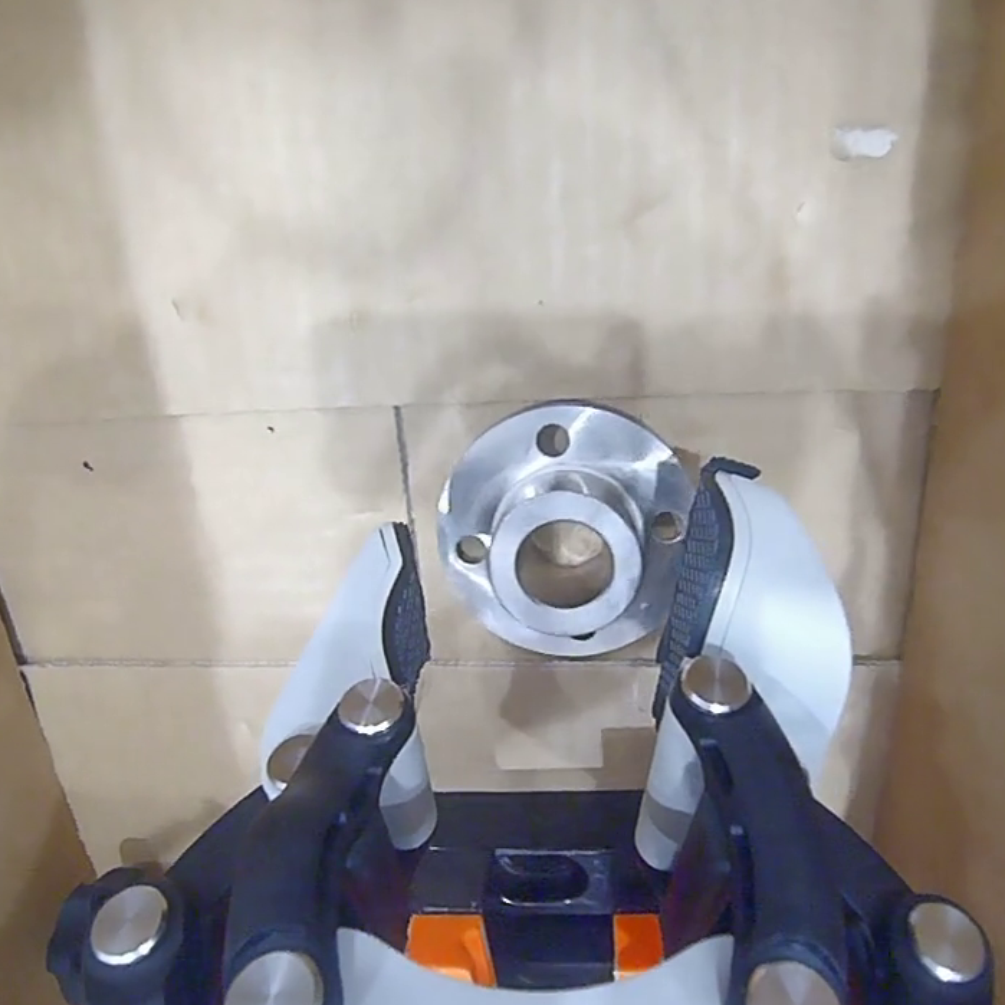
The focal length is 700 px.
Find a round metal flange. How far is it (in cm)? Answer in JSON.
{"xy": [564, 512], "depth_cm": 13.5}
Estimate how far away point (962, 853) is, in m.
0.131
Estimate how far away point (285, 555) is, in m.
0.164
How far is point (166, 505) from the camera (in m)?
0.162
